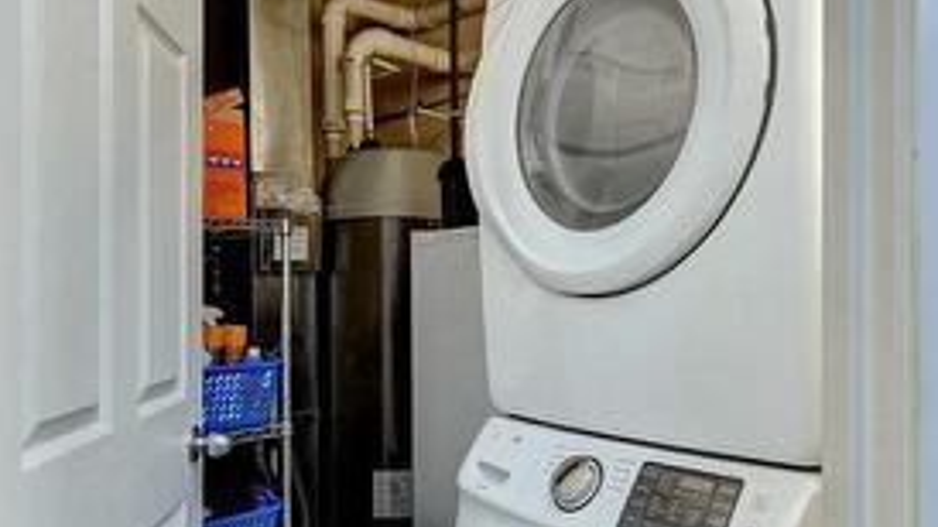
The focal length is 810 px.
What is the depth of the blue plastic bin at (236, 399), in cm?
178.6
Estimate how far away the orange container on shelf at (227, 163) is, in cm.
186.5
